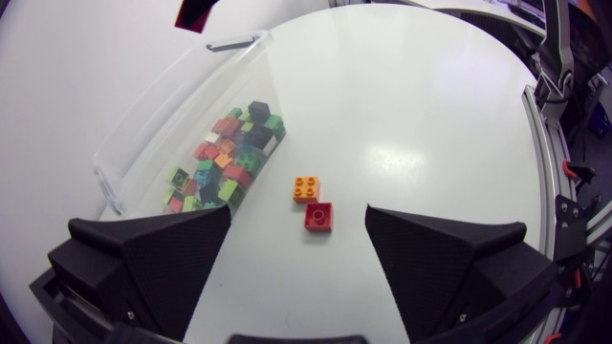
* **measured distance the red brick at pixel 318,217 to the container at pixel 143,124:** 30.5 cm
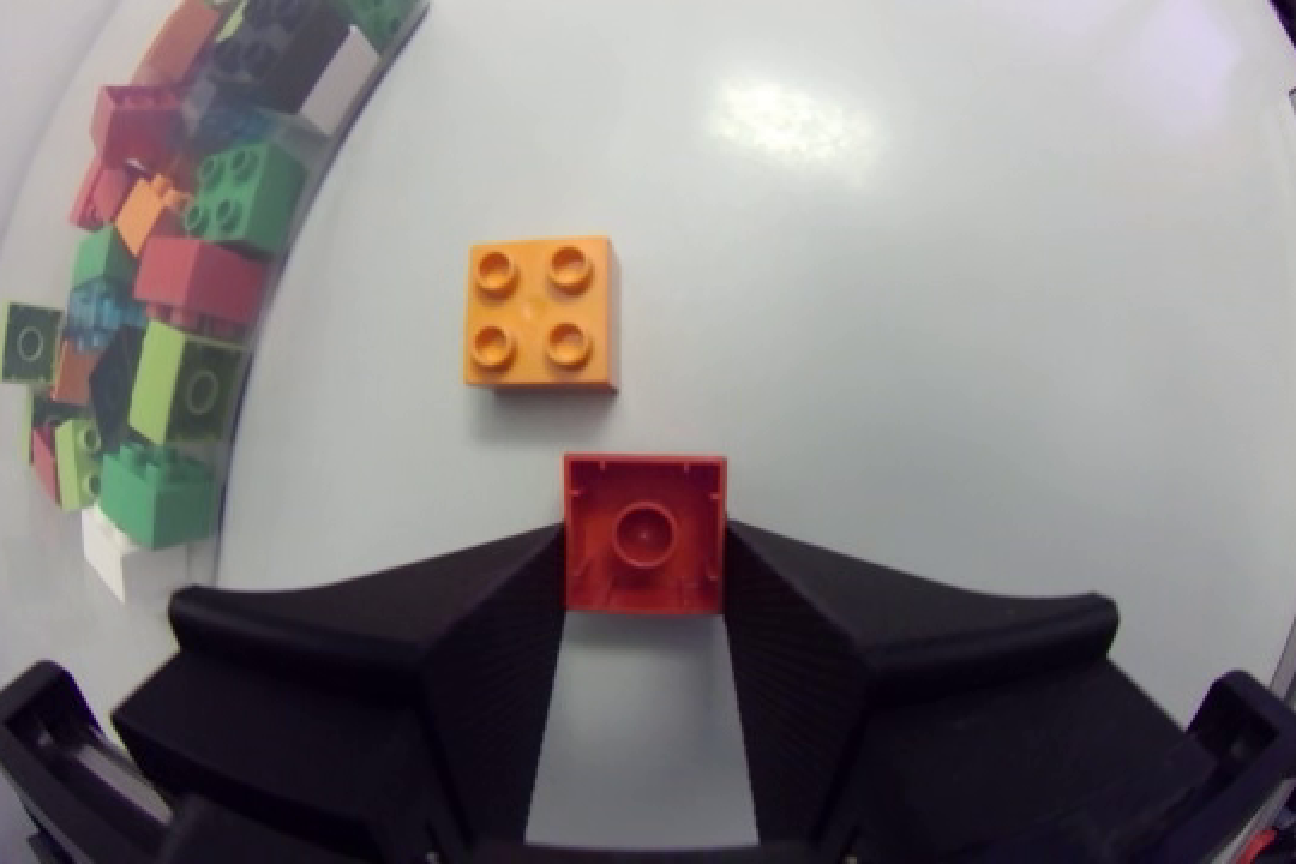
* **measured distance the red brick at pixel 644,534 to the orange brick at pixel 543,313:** 5.0 cm
